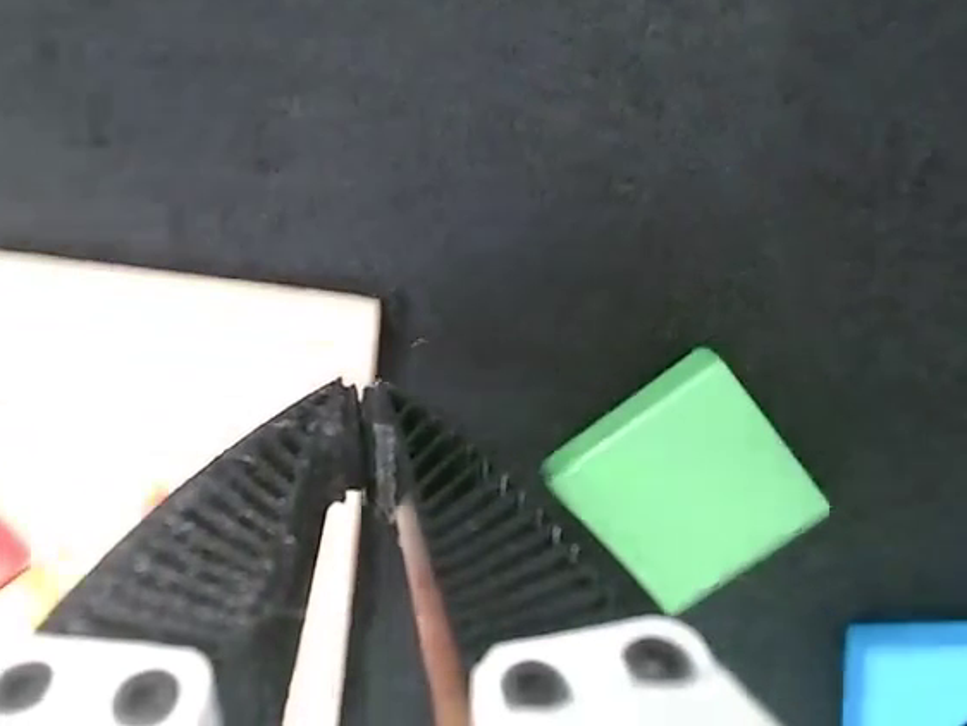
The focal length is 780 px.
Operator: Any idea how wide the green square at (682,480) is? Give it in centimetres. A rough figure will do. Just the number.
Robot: 3
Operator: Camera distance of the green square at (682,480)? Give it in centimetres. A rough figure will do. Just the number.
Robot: 13
